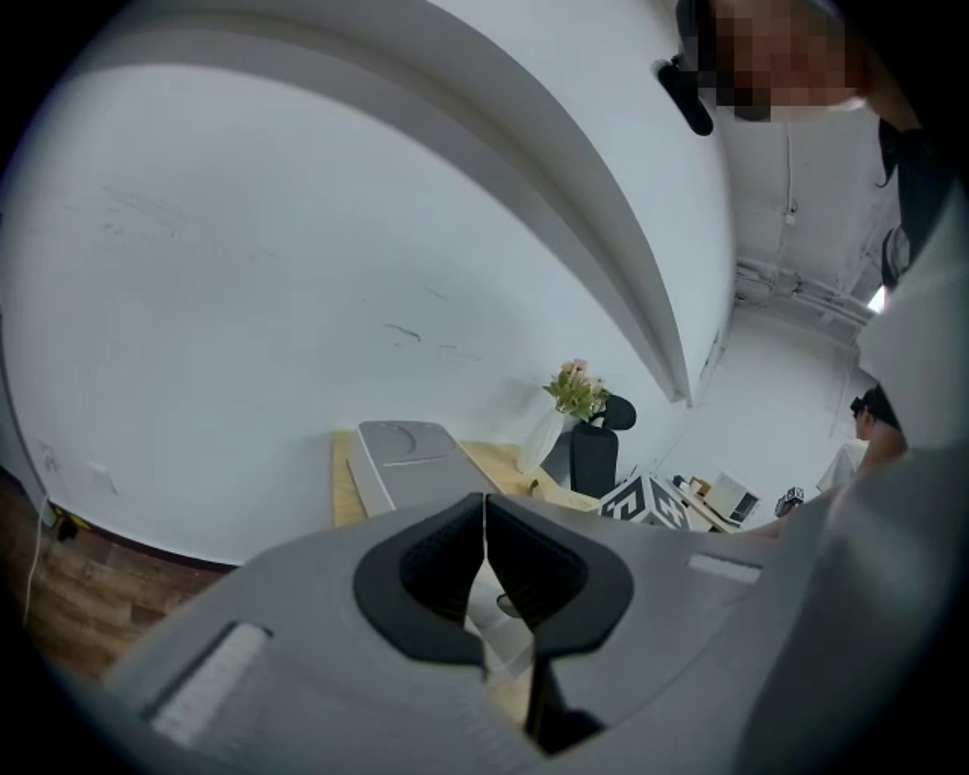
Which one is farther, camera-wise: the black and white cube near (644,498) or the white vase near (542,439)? The white vase
